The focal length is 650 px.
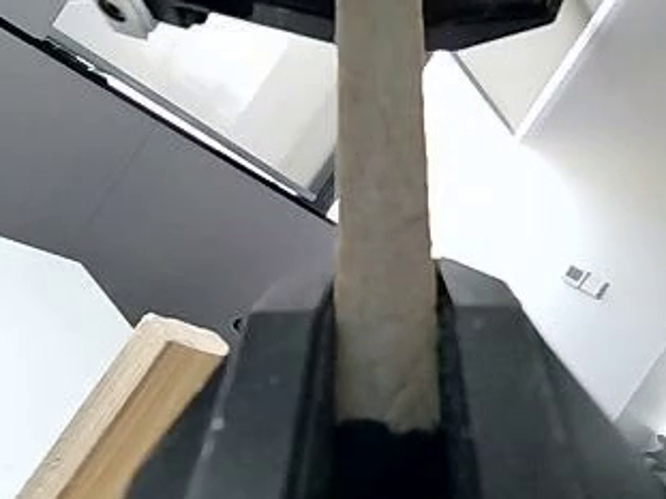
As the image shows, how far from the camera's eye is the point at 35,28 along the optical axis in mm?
1382

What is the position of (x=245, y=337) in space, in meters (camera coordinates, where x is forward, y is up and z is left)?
(0.076, -0.010, 0.010)

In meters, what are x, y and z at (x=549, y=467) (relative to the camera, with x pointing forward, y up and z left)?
(0.059, -0.020, -0.020)

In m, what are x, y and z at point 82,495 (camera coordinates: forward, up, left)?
(0.221, -0.079, 0.079)

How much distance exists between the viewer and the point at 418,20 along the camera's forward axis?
0.334 ft

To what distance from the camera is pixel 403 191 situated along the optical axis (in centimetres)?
8.9

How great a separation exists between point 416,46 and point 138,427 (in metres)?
0.173

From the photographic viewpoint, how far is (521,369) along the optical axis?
0.224 feet

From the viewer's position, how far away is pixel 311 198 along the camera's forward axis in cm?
219.1

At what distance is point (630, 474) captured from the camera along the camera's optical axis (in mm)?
59

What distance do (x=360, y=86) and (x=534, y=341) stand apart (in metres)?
0.047

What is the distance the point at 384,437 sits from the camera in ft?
0.250

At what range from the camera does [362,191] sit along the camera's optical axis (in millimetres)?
89

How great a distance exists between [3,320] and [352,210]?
70.2 centimetres

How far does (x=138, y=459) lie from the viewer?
0.756ft
